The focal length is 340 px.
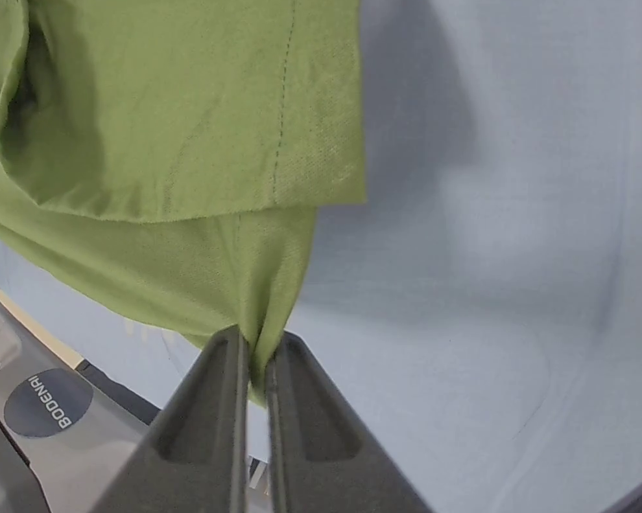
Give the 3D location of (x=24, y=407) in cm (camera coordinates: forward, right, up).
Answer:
(20.6, -22.7, -14.2)

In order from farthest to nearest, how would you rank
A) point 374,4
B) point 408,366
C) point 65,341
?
1. point 65,341
2. point 408,366
3. point 374,4

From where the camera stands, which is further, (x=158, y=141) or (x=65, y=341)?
(x=65, y=341)

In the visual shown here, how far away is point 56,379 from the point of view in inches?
9.37

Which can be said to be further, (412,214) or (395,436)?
(395,436)

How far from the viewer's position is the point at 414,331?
121 millimetres

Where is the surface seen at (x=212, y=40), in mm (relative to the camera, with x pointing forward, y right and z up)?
(104, -39, 80)

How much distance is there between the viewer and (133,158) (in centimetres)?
13.4

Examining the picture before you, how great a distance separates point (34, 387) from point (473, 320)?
32.3 centimetres

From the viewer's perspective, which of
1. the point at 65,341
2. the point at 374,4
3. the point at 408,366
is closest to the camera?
the point at 374,4

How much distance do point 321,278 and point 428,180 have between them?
5.1 cm

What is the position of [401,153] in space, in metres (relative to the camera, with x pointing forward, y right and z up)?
(0.107, 0.027, 0.032)

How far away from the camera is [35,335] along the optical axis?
28.3 centimetres

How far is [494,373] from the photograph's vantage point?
114 mm

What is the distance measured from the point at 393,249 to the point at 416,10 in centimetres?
8.1

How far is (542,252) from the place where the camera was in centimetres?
9.9

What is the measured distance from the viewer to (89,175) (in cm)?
14.1

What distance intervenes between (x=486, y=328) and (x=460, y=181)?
0.161ft

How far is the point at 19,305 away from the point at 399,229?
0.36 metres

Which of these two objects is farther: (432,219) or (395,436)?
(395,436)

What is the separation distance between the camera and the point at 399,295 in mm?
119

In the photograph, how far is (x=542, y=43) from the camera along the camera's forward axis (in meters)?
0.08

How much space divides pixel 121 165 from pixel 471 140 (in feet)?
0.49
